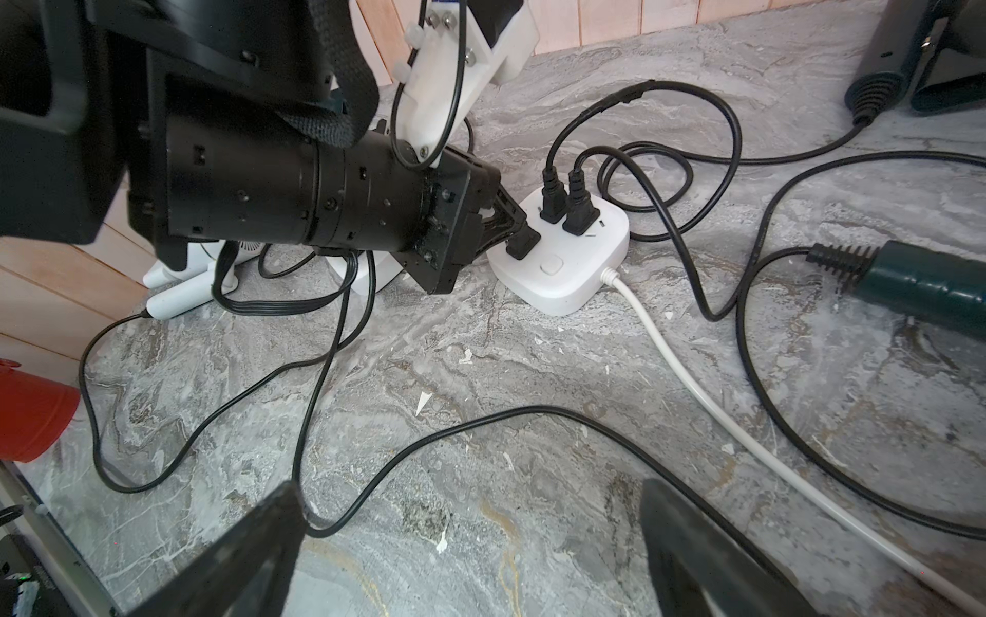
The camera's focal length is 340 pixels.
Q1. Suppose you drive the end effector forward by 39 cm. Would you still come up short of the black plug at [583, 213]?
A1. no

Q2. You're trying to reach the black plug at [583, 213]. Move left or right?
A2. Right, as far as I can tell.

